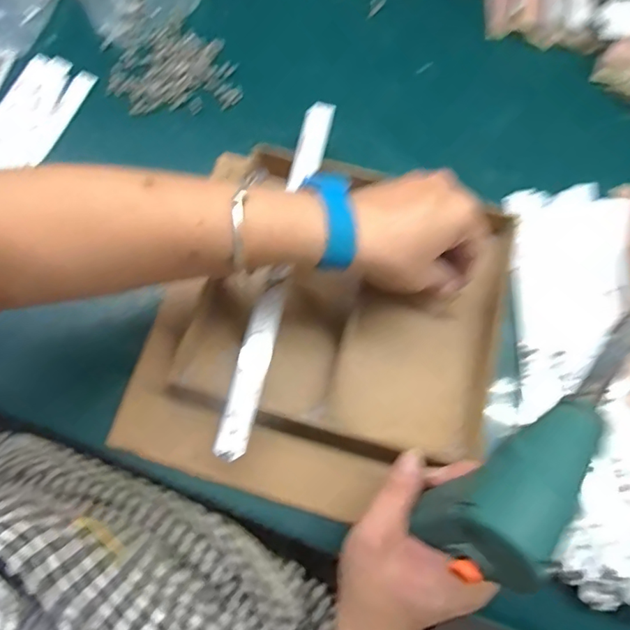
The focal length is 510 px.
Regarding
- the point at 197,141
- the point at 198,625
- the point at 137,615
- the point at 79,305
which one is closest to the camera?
the point at 137,615

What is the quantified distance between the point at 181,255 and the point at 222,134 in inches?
8.58

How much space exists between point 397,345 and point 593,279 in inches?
6.64

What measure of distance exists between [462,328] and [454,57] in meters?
0.28

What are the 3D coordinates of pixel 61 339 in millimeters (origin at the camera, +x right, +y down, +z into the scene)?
(-204, 19, 398)

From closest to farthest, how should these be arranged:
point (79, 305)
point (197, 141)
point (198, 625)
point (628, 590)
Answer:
point (198, 625)
point (628, 590)
point (79, 305)
point (197, 141)

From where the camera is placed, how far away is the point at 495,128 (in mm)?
462

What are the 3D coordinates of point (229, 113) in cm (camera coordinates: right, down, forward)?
(-8.0, -18.8, 46.0)

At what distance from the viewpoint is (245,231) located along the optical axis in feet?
0.92

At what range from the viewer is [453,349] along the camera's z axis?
41.0 cm

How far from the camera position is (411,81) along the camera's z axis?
477 mm

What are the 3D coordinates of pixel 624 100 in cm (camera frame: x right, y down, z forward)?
(29.2, -20.5, 49.1)

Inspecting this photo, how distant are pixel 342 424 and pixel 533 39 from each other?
0.42 m

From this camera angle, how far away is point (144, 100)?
1.490 ft

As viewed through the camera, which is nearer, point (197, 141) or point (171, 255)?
point (171, 255)

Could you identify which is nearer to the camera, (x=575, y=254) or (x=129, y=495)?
(x=129, y=495)

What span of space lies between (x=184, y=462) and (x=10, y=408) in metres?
0.14

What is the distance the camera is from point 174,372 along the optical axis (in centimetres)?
36.3

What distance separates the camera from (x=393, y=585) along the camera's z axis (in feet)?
0.96

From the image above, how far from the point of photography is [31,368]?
1.277 feet

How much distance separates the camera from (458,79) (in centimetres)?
48.0

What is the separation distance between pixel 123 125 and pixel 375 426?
0.34m

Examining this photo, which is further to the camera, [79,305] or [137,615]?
[79,305]
